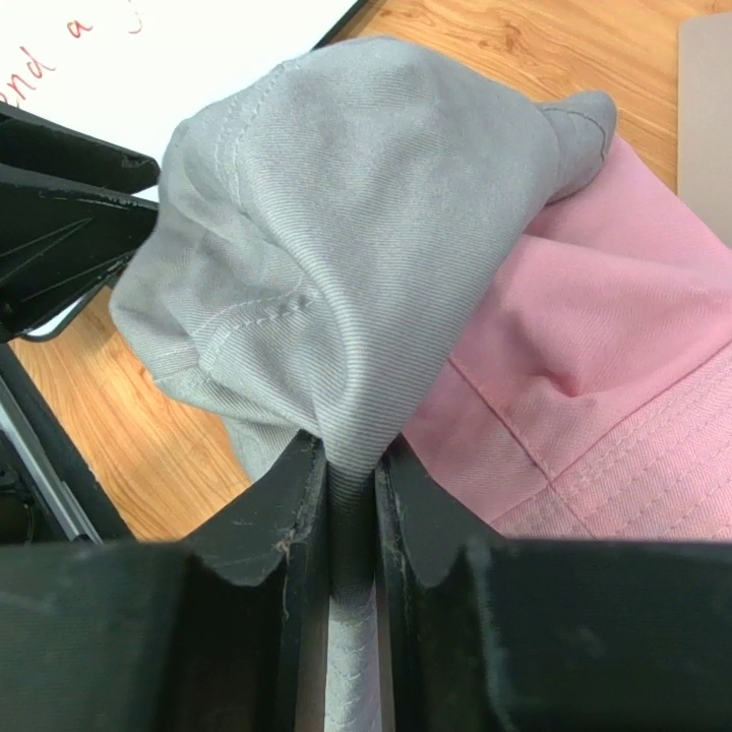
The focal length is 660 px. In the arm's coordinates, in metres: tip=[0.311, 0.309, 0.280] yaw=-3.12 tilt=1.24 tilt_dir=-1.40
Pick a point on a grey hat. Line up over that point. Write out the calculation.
Grey hat: at (357, 229)
Where the gripper would land: (354, 438)
Error right in the image ≈ 0.015 m
Error up in the image ≈ 0.033 m
Image right, in the arm's axes = (cos(yaw), sin(yaw)) = (cos(-3.12), sin(-3.12)) = (-1.000, -0.022)
Image up, in the arm's axes = (-sin(yaw), cos(yaw)) = (0.022, -1.000)
Move = error right * image right + error up * image up = 0.015 * (-1.000, -0.022) + 0.033 * (0.022, -1.000) = (-0.014, -0.033) m
Target = tip + move = (0.311, 0.309) + (-0.014, -0.033) = (0.297, 0.276) m
Length of the move = sqrt((-0.014)^2 + (-0.033)^2) = 0.036 m
Already lined up (within 0.02 m)? 0.036 >= 0.02, so no
